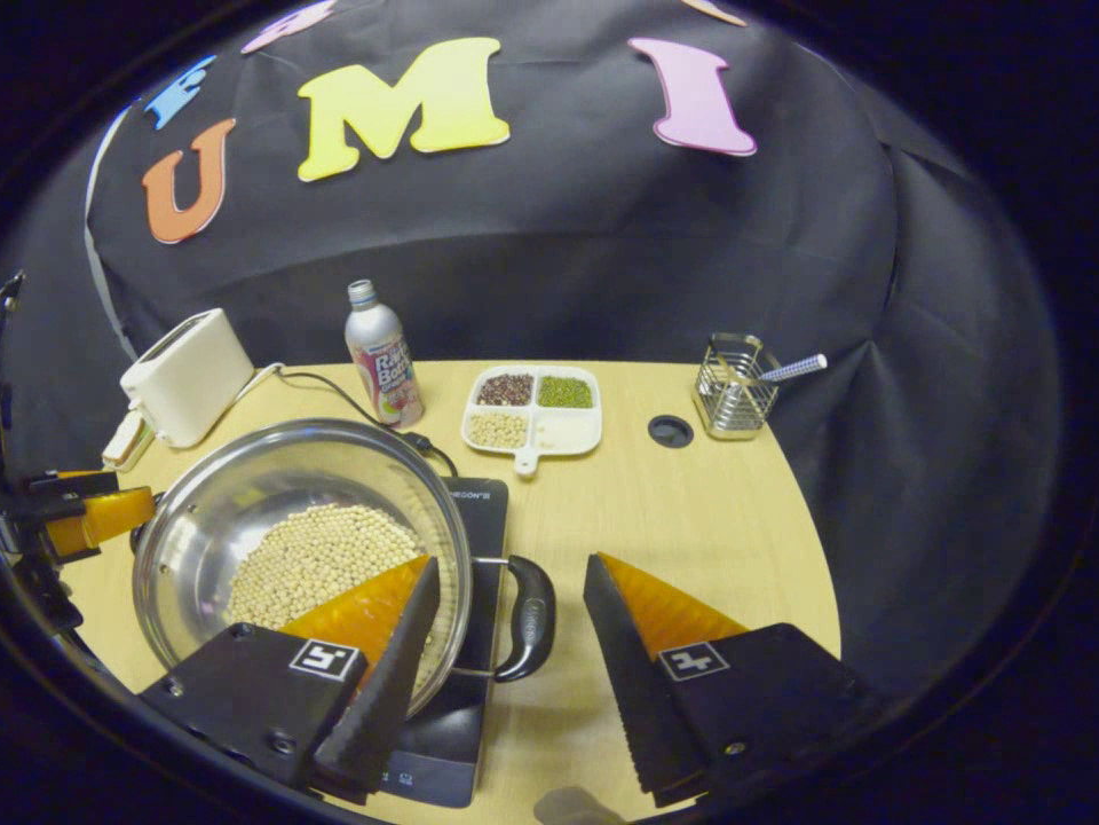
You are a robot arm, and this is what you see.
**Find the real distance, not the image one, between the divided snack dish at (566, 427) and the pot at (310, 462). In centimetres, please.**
Approximately 26 centimetres.

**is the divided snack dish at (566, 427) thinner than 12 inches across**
yes

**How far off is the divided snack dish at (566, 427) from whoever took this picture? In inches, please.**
The divided snack dish at (566, 427) sits about 16 inches away.

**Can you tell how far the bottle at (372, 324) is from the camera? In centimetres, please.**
35 centimetres.

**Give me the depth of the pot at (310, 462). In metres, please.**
0.27 metres or so.

